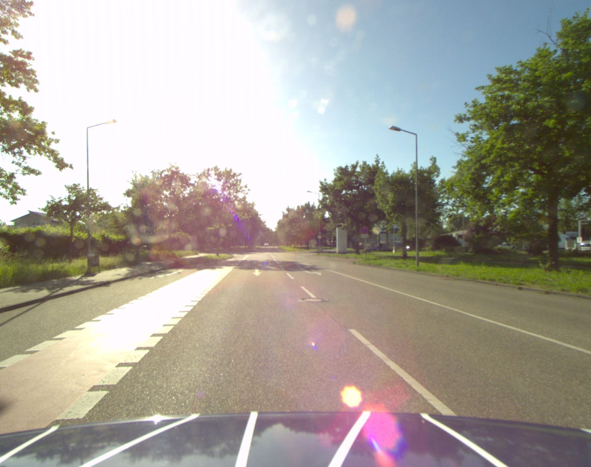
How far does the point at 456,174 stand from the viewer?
60.7ft

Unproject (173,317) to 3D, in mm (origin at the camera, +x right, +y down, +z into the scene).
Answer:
(-2897, 1981, 7434)

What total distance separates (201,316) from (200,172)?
32.8 metres

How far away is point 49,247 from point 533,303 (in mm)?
26632

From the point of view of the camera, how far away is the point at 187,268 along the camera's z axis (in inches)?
953

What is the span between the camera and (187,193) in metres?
43.3

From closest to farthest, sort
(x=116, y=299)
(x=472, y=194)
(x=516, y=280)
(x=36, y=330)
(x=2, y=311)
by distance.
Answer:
(x=36, y=330), (x=2, y=311), (x=116, y=299), (x=516, y=280), (x=472, y=194)

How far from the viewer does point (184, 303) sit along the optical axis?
929 centimetres

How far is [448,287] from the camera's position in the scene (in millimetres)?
14218

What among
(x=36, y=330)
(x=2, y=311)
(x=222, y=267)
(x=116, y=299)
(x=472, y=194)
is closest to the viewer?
(x=36, y=330)

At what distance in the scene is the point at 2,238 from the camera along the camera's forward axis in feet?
68.7

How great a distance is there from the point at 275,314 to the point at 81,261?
1821 centimetres

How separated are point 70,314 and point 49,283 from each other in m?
7.56

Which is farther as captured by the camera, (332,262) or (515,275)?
(332,262)

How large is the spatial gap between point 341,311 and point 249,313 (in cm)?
227

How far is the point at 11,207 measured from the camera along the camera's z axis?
1306 centimetres

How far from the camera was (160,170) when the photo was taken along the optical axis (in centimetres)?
4310

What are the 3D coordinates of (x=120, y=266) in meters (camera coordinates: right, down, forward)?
(-12.22, 2.26, 21.61)

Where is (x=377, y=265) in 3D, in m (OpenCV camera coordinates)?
(5.69, 2.37, 24.61)

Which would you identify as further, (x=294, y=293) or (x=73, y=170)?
(x=73, y=170)

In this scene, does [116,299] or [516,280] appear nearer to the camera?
[116,299]

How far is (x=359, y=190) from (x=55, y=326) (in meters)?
32.7

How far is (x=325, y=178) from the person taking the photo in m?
40.6
